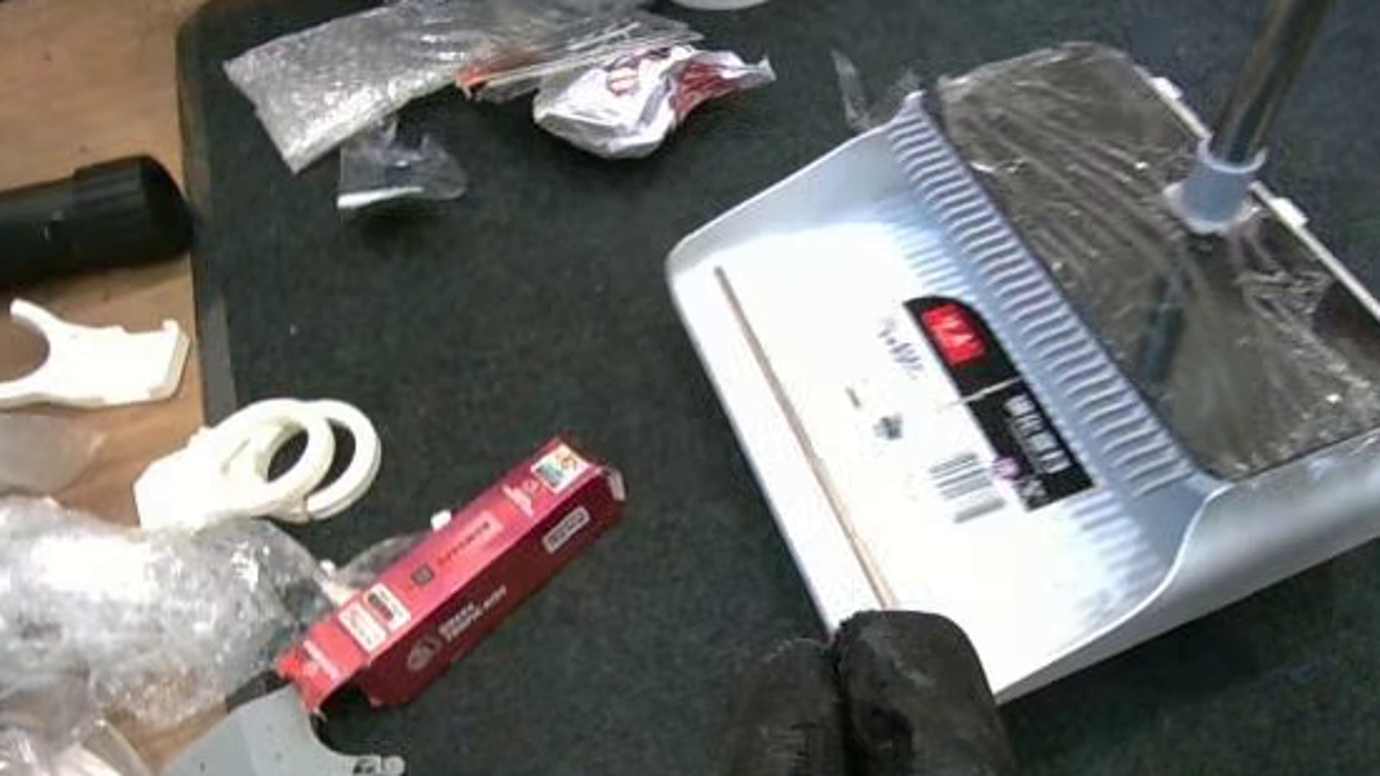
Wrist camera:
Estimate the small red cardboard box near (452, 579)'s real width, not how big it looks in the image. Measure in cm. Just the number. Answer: 4.5
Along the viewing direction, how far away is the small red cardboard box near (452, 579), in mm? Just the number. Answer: 381
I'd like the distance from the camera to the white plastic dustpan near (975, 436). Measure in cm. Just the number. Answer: 38.8
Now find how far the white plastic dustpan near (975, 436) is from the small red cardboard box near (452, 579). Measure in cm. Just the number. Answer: 20.4
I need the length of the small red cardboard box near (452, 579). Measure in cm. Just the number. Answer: 13.7
